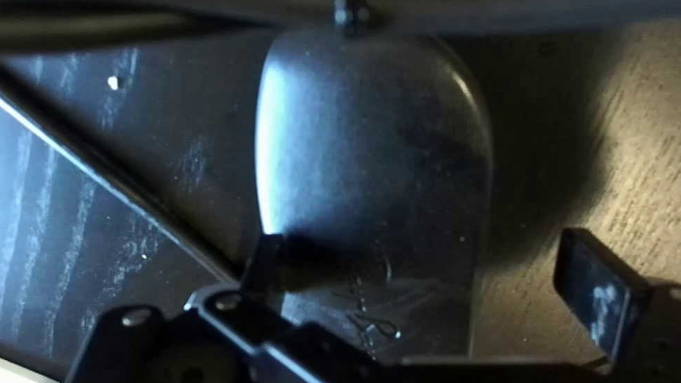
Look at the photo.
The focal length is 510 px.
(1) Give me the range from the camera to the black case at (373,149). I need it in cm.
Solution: 14.6 centimetres
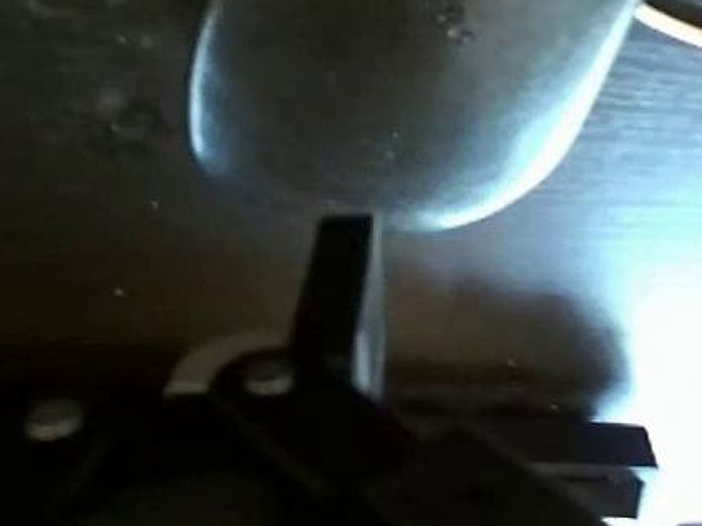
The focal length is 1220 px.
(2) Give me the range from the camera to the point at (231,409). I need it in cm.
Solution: 11.4 centimetres
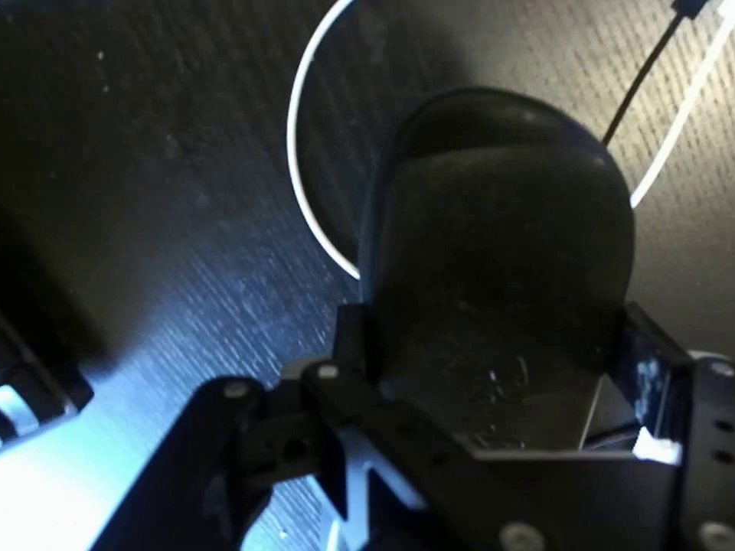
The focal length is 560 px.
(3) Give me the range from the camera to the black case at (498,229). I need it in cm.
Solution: 14.4 centimetres
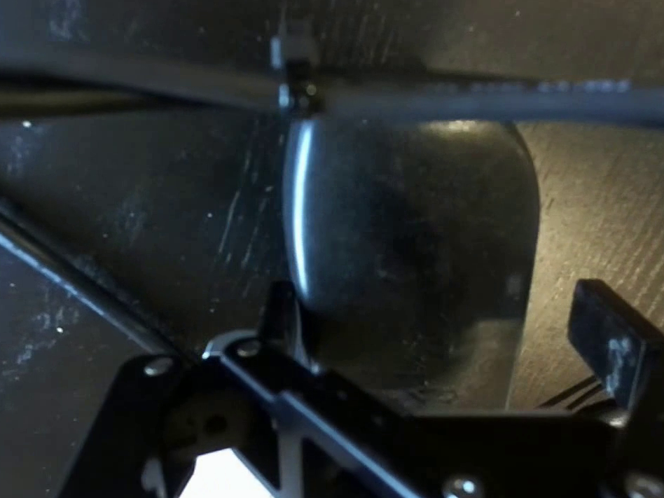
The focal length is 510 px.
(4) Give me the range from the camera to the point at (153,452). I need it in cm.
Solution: 8.5 centimetres
